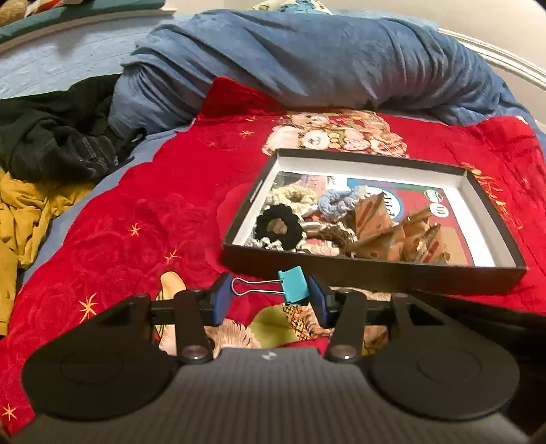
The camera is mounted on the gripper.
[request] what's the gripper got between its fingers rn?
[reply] It's holding a small turquoise piece with a thin metal loop attached.
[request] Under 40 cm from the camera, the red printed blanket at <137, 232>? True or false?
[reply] True.
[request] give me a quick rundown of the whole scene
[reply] A black two-finger gripper is over a red blanket with printed pictures, holding a small turquoise item. In front of it is an open dark-sided box with a pale interior and a pile of small soft-looking items inside. Blue-grey bedding is bunched up at the back, with black and yellow fabric on the left.
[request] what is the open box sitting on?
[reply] The open box is on the red printed blanket.
